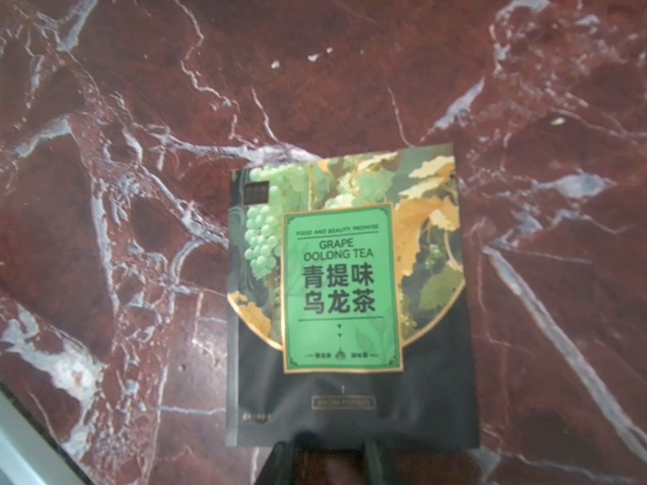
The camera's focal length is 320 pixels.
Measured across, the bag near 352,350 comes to 0.080 m.
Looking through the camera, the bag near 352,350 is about 0.100 m away.
